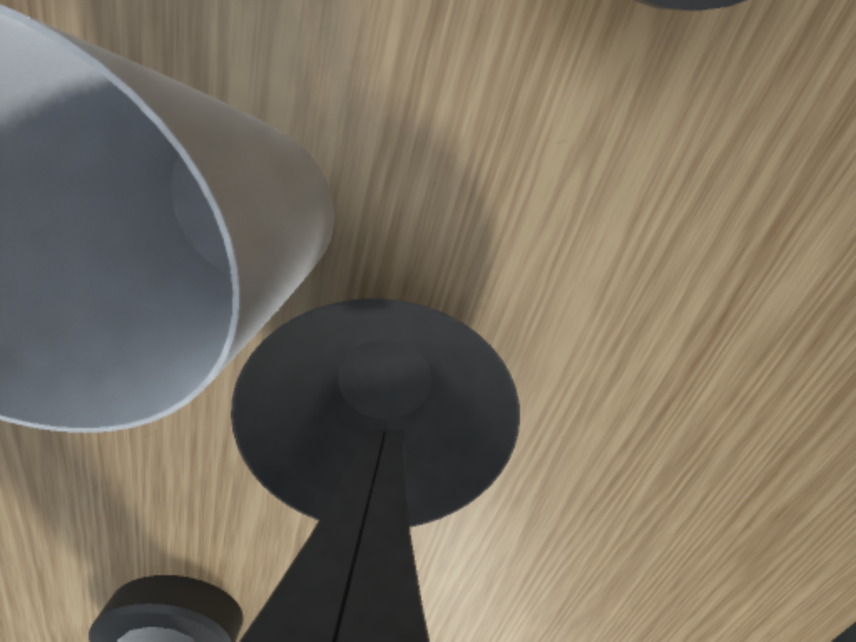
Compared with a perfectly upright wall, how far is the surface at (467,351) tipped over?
40 deg
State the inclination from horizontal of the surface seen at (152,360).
89 deg
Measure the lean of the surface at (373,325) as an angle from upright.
43 deg
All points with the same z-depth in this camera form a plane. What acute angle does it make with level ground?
23 deg
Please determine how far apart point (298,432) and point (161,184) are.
11.8 centimeters
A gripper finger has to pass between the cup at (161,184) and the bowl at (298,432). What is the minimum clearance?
0.6 centimeters
